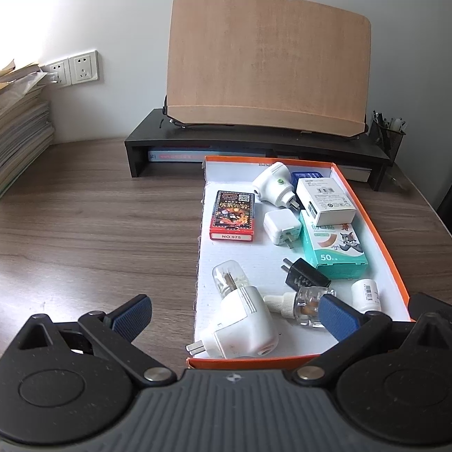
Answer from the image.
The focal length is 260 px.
**Looking at the gripper camera image, is the card deck wider than 3cm? Format: JSON**
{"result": true}

**If the orange box located at (384,252) stays put, which way does the big white plug go to reach it, right or left? Format: JSON**
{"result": "right"}

**Left or right: which way does the big white plug travel to reach the green plaster box located at (336,249) in this shot? Format: JSON**
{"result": "right"}

